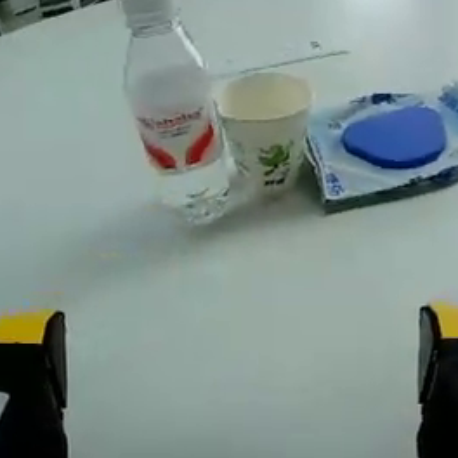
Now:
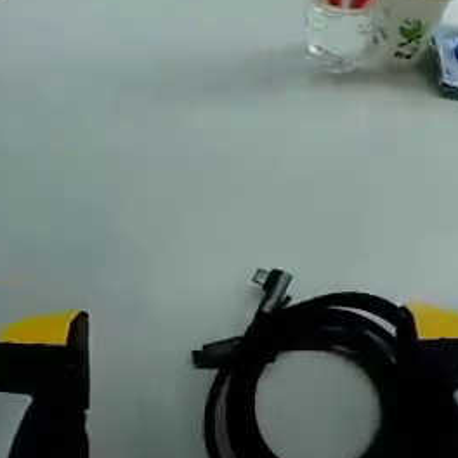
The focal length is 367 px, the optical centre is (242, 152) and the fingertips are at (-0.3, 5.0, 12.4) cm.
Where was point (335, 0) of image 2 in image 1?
[168, 163]
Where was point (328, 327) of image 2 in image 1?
out of view
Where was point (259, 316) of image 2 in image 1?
out of view
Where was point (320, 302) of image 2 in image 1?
out of view
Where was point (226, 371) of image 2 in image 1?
out of view
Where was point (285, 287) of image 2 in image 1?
out of view
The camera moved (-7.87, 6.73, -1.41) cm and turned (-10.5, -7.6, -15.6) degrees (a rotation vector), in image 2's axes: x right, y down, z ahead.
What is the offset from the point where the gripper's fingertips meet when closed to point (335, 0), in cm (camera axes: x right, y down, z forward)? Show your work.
Match in image 1: (168, 163)
Lens distortion: too large to triangulate
Depth ≈ 24.7 cm
Right of the camera ≈ 6.8 cm
Down from the camera ≈ -11.1 cm
Offset = (right, down, depth) − fingertips = (6.8, -11.1, 24.7) − (-0.3, 5.0, 12.4) = (7.1, -16.1, 12.3) cm
Would closing now pinch that exact spot? no
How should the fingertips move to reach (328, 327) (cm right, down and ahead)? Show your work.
Match in image 1: out of view, so can't triangulate
Depth ≈ 15.7 cm
Right of the camera ≈ 4.1 cm
Down from the camera ≈ 8.3 cm
Offset = (right, down, depth) − fingertips = (4.1, 8.3, 15.7) − (-0.3, 5.0, 12.4) = (4.4, 3.3, 3.3) cm
Would closing now pinch that exact spot? no
